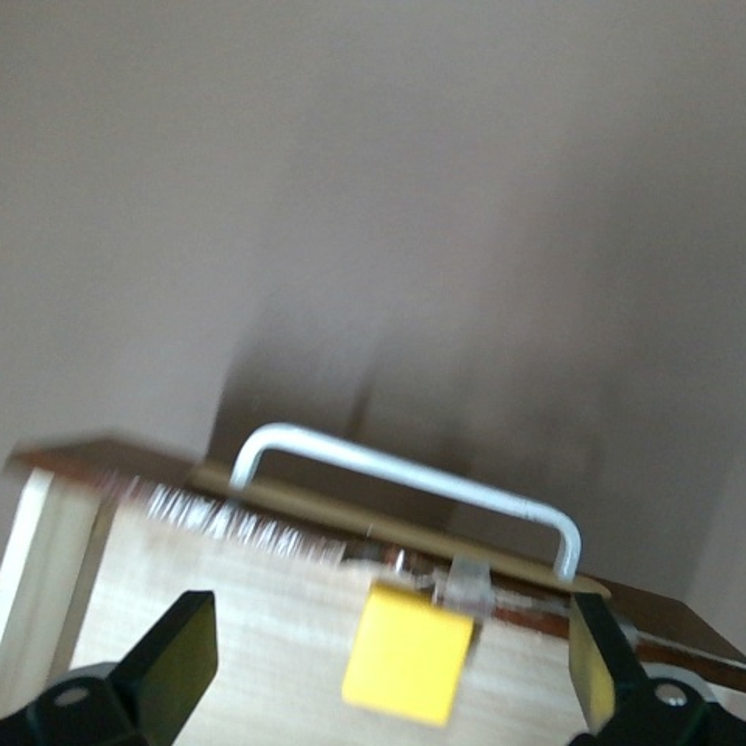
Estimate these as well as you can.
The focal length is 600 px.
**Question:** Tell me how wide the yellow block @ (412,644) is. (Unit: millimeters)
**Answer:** 52 millimeters

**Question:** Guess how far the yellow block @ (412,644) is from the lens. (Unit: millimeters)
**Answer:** 283 millimeters

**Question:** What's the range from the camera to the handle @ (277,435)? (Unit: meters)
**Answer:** 0.301 meters

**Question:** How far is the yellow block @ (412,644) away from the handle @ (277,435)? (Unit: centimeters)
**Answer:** 11.9 centimeters

